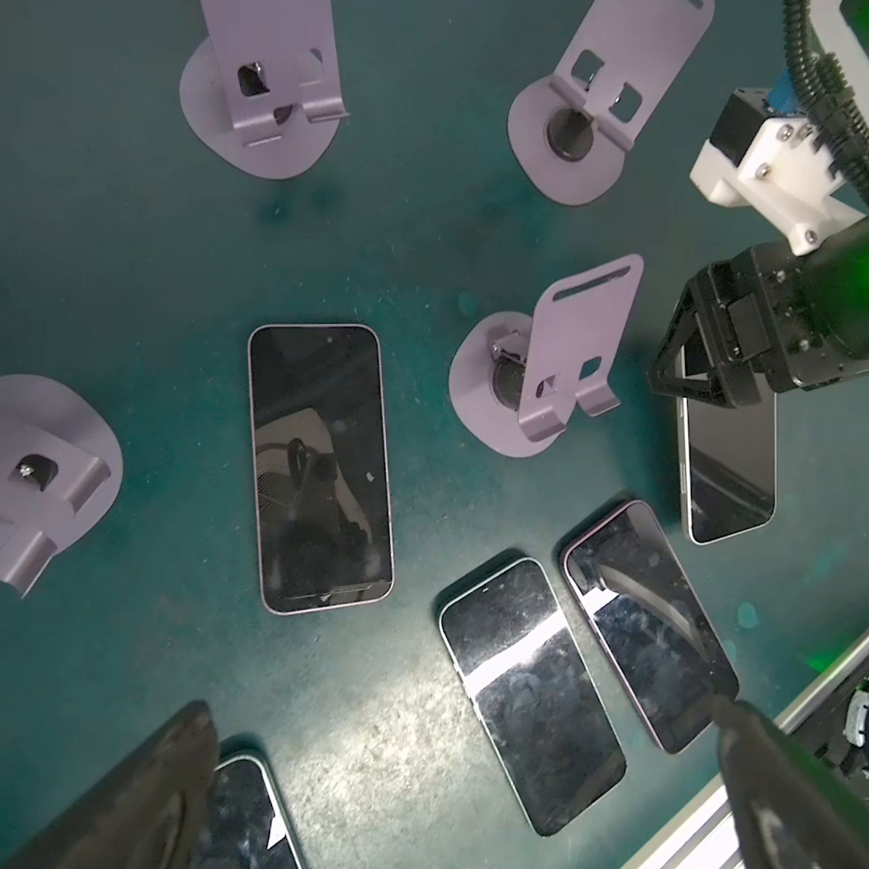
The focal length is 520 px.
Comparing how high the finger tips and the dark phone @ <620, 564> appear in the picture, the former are lower.
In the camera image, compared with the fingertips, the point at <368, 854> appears lower.
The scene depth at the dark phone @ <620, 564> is 0.33 m.
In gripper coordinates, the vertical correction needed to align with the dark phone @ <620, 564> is 0.13 m down.
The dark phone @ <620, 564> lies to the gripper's right.
